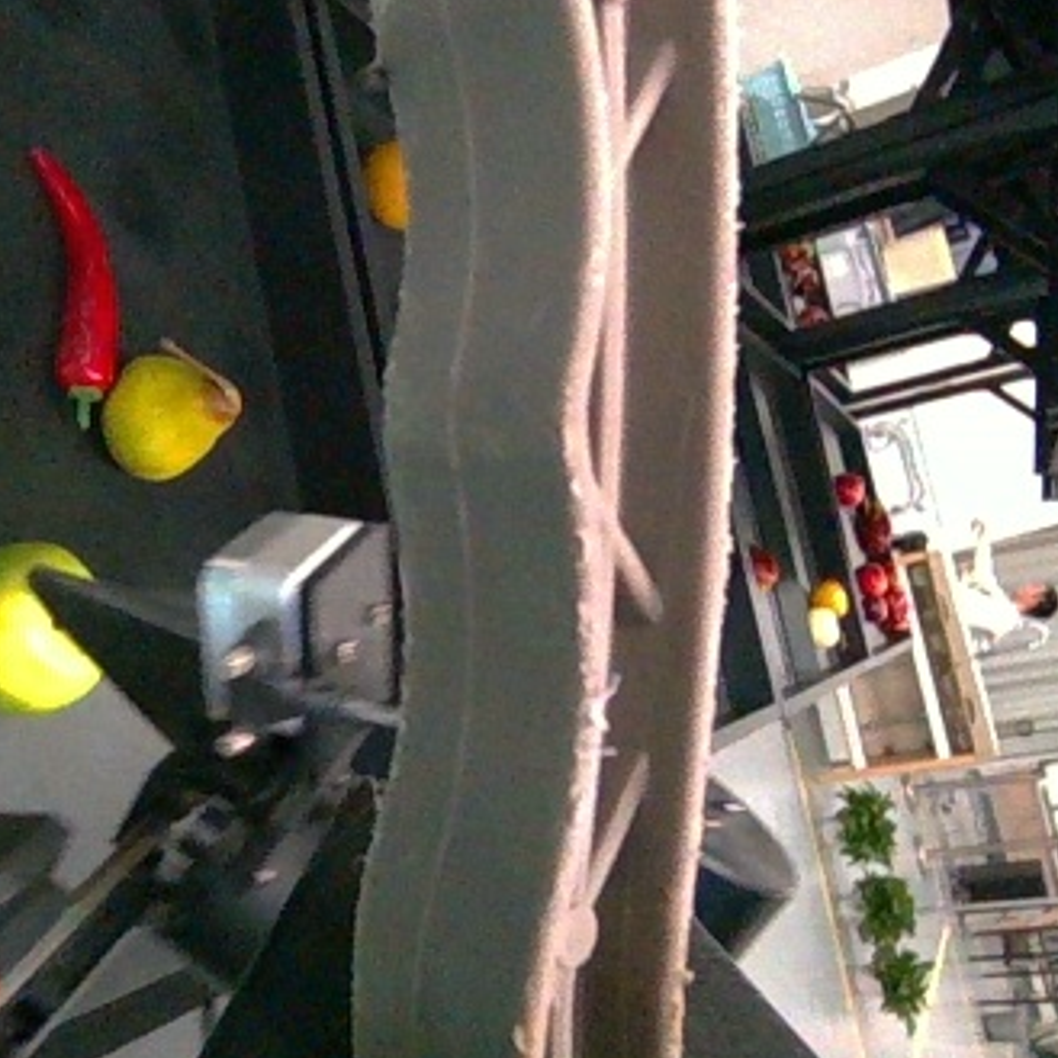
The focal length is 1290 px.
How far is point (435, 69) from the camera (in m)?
0.068
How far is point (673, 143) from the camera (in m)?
0.069
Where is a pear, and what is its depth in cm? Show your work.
Location: (175, 413)
Opposite edges: (117, 459), (210, 366)
Span in pixels = √((210 - 117)² + (459 - 366)²) = 132 px
Real span ≈ 7.6 cm
Distance = focal length · real span / span in pixels = 1290 · 7.6 / 132 = 74.3 cm
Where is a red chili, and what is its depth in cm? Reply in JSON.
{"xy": [82, 284], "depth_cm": 72.5}
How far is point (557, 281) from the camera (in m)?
0.064
